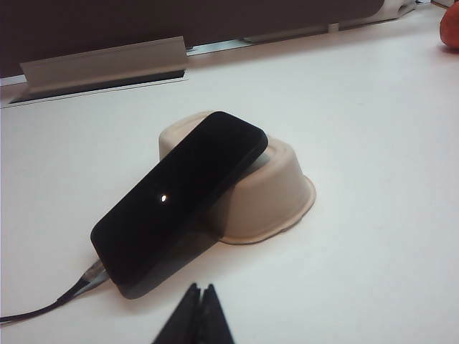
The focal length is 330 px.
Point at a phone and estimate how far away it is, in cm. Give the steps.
Position in the image: (152, 233)
Edge pixels: (110, 277), (261, 130)
Size in pixels = √((261 - 110)² + (277 - 130)²) = 211 px
Actual size ≈ 16.3 cm
Depth = focal length × actual size / size in pixels = 330 × 16.3 / 211 = 25.5 cm
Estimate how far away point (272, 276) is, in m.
0.244
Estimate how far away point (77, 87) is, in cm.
69.5
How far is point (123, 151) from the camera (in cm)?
43.6
